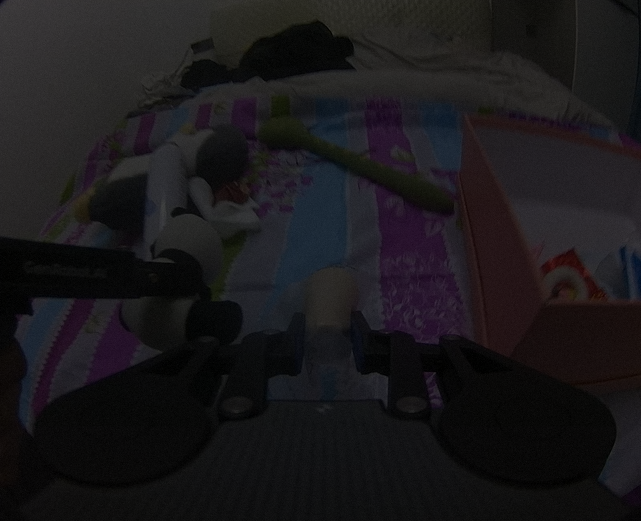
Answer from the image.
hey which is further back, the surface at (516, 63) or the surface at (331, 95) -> surface at (516, 63)
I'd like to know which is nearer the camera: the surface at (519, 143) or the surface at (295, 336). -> surface at (295, 336)
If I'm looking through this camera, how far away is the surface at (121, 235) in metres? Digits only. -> 0.440
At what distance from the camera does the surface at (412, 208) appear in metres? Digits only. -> 0.392
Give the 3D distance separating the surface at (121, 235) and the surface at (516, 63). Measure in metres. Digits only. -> 1.429
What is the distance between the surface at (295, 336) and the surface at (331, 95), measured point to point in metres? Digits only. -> 0.640
